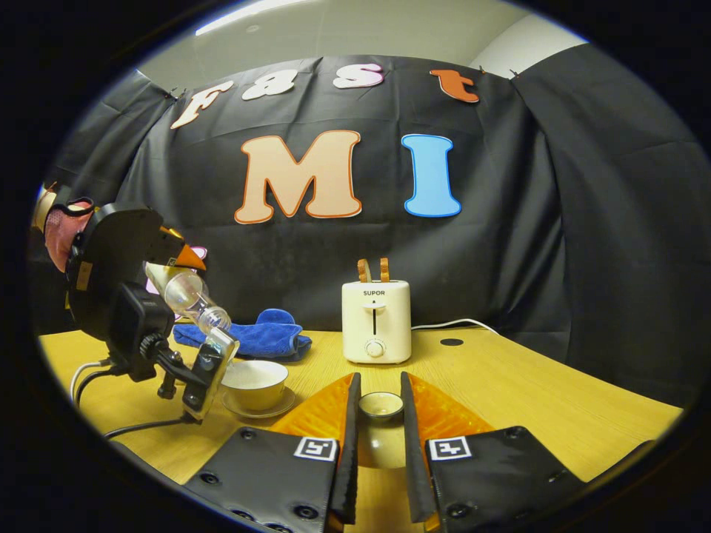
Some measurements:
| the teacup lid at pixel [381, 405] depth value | 10.6cm |
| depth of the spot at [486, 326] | 57.3cm |
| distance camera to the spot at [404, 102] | 64.3cm |
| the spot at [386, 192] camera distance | 64.7cm |
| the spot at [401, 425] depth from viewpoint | 9.2cm |
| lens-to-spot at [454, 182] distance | 62.3cm |
